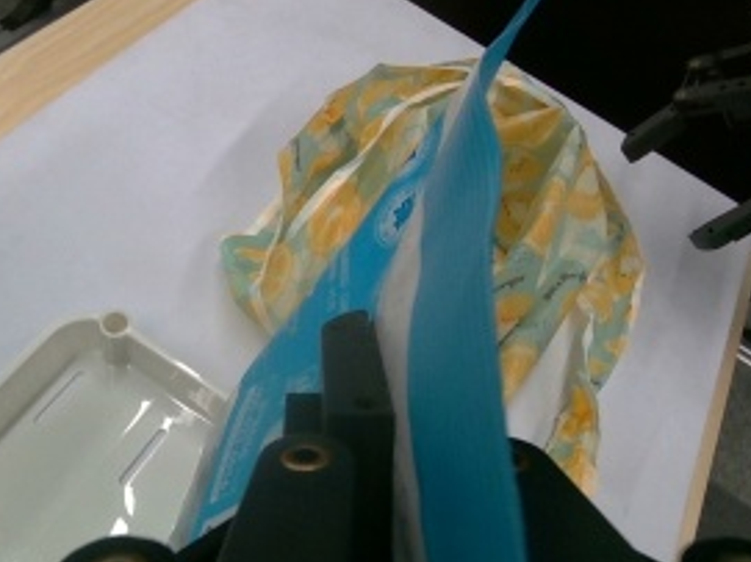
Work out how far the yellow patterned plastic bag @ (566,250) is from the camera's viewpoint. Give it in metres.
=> 0.356 meters
